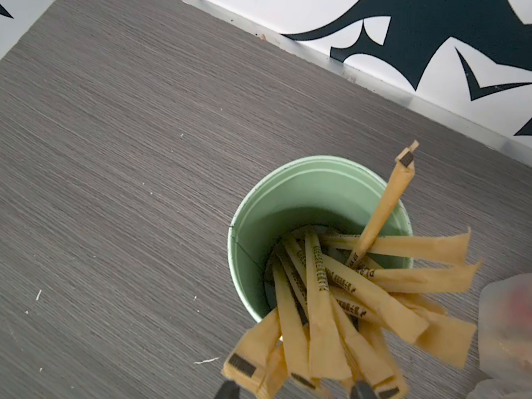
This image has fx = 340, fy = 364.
Prompt: To spot the brown paper-wrapped stick located at x=404, y=170 near the beginning of an edge-to-edge sweep of the photo, should the sweep begin at the right or left edge?
Response: right

Prompt: If you push the brown paper-wrapped stick located at x=404, y=170 sideways from its left side, as seen from the camera, does it move toward the gripper or away from the gripper?
Response: away from the gripper

